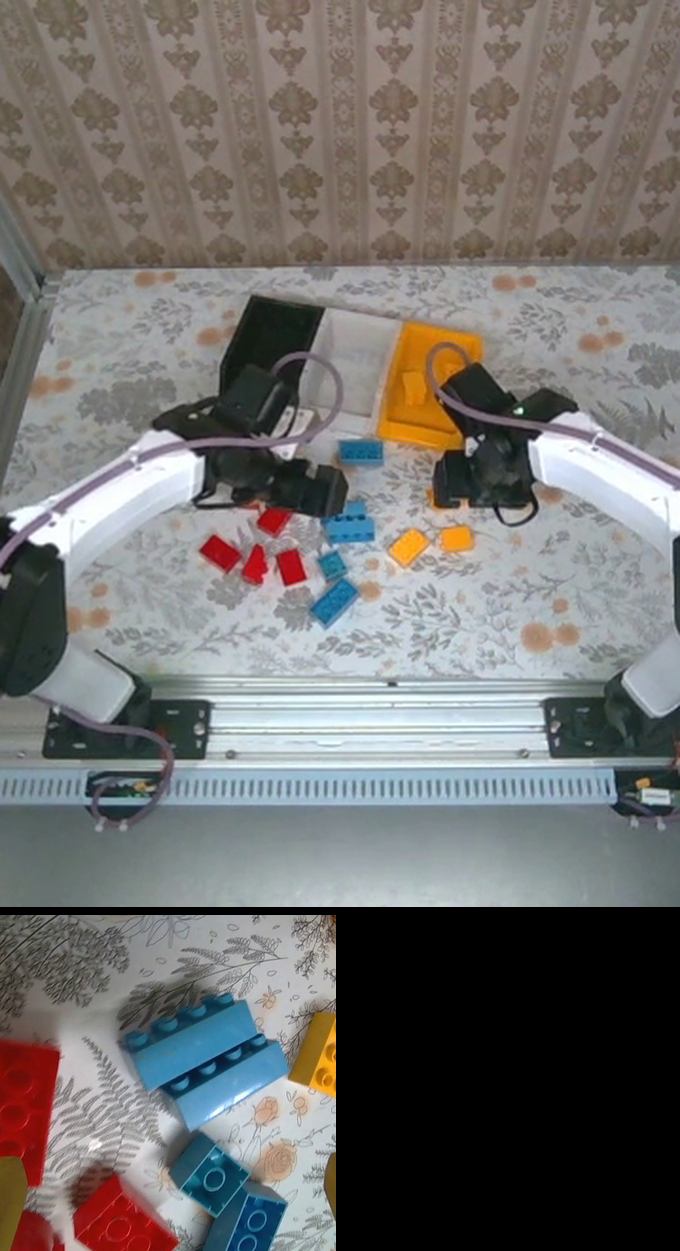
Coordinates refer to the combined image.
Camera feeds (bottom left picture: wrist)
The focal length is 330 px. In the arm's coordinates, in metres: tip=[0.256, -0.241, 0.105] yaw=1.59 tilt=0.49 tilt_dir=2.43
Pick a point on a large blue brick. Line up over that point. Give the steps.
Large blue brick: at (204, 1057)
Spot straight below the gripper: (117, 1097)
Offset right in the image ≈ 0.036 m
Offset up in the image ≈ 0.023 m
Image right, in the arm's axes = (cos(yaw), sin(yaw)) = (cos(1.59), sin(1.59)) = (-0.019, 1.000)
Image up, in the arm's axes = (-sin(yaw), cos(yaw)) = (-1.000, -0.019)
Move = offset right × image right + offset up × image up = 0.036 × (-0.019, 1.000) + 0.023 × (-1.000, -0.019) = (-0.024, 0.036) m
New position = tip + move = (0.256, -0.241) + (-0.024, 0.036) = (0.232, -0.205) m
Length of the move = √((-0.024)² + 0.036²) = 0.043 m
Already lined up (within 0.02 m)? 0.043 ≥ 0.02, so no
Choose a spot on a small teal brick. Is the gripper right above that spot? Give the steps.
Small teal brick: at (213, 1173)
Spot straight below the gripper: (117, 1097)
Offset right in the image ≈ 0.049 m
Offset up in the image ≈ -0.045 m
Image right, in the arm's axes = (cos(yaw), sin(yaw)) = (cos(1.59), sin(1.59)) = (-0.019, 1.000)
Image up, in the arm's axes = (-sin(yaw), cos(yaw)) = (-1.000, -0.019)
Move = offset right × image right + offset up × image up = 0.049 × (-0.019, 1.000) + (-0.045) × (-1.000, -0.019) = (0.044, 0.050) m
New position = tip + move = (0.256, -0.241) + (0.044, 0.050) = (0.300, -0.191) m
Length of the move = √(0.044² + 0.050²) = 0.067 m
Lined up (within 0.02 m)? 0.067 ≥ 0.02, so no
